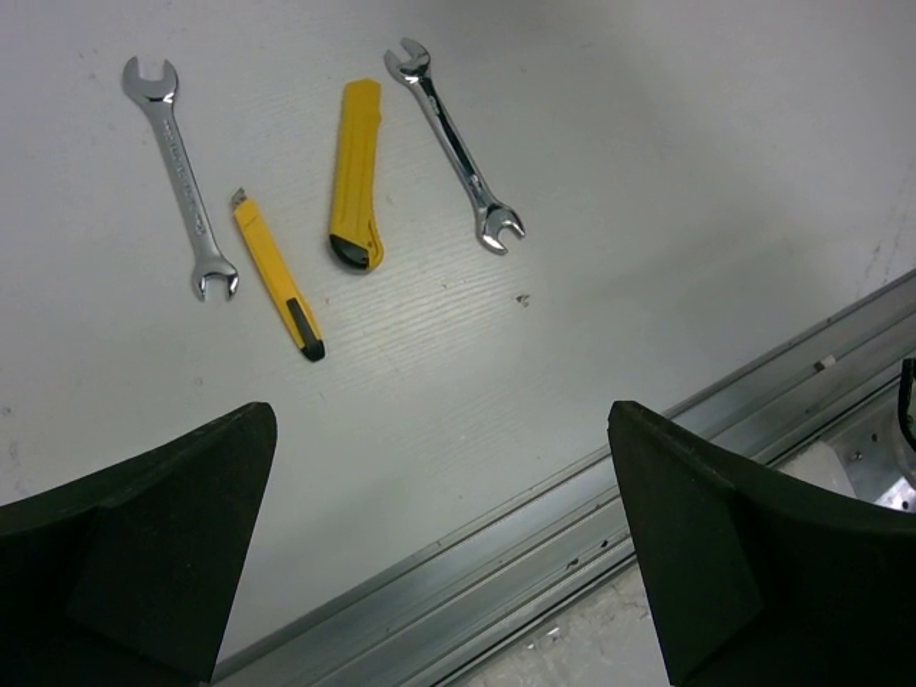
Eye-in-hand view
In a left-right flipped copy of this picture, which side would the silver wrench at <153, 96> be on relative to the yellow cutter at <294, 308>, right or left?
[A] left
[B] right
Answer: [B]
If a strip of tape covers one side edge of the picture far enough to hide the yellow cutter at <294, 308> but not the silver wrench at <153, 96>, which edge is it on: left or right?
[A] right
[B] left
Answer: [A]
